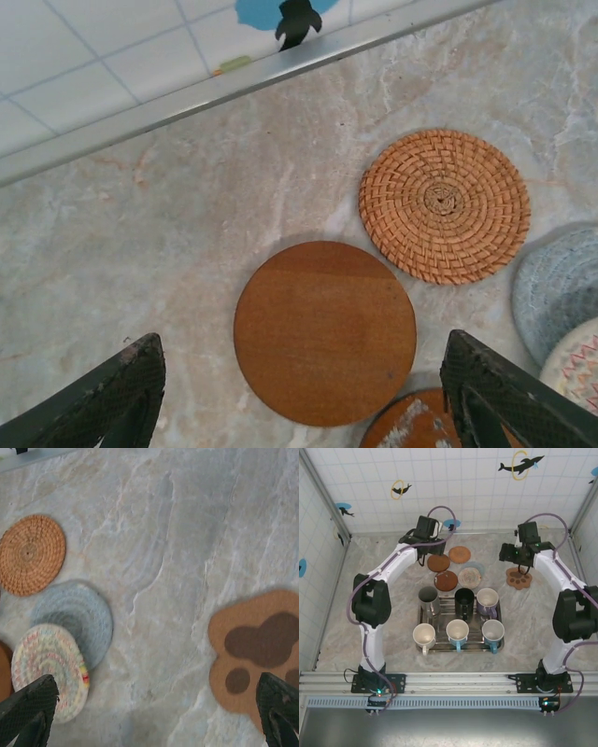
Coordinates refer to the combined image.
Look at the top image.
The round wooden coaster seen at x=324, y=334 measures 0.110 m across.
